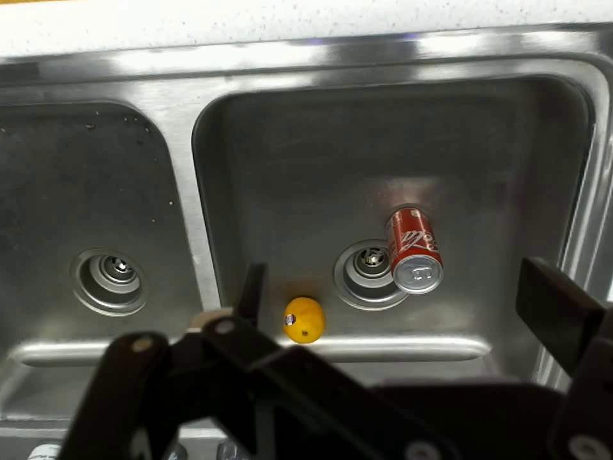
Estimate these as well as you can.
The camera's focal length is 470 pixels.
What's the range from the camera to point (x=474, y=227)? No need to be exact. Reply in plain English.
Answer: Seen from the camera, point (x=474, y=227) lies at a depth of 59 centimetres.
Of point (x=496, y=356) and point (x=396, y=141), which has the smaller depth? Reply in plain English.
Answer: Looking at point (x=496, y=356) and point (x=396, y=141), the camera sits closer to point (x=396, y=141).
So how far is point (x=172, y=273) from point (x=387, y=299)? No need to be exact. Reply in plain English.
Answer: The distance from point (x=172, y=273) to point (x=387, y=299) is 31 centimetres.
Tell me the distance from the camera to point (x=17, y=69). No need to be exact. Reply in plain English.
Answer: The estimated depth of point (x=17, y=69) from the camera is 39 centimetres.
Report the depth value at point (x=387, y=299). No need to be exact. Reply in plain English.
Answer: From the viewpoint of this photo, point (x=387, y=299) is 67 centimetres away.
What's the camera's distance to point (x=172, y=273)? No need to be exact. Reply in plain English.
Answer: As far as I can tell, point (x=172, y=273) is 65 centimetres from the camera.
Depth to point (x=212, y=207), please. No need to be exact. Reply in plain English.
Answer: Point (x=212, y=207) lies at roughly 48 centimetres from the camera.
Based on this photo, what's the distance between point (x=17, y=69) and point (x=212, y=207)? No need to be exact. Reply in plain English.
Answer: In the real scene, point (x=17, y=69) and point (x=212, y=207) are separated by 20 centimetres, point to point.
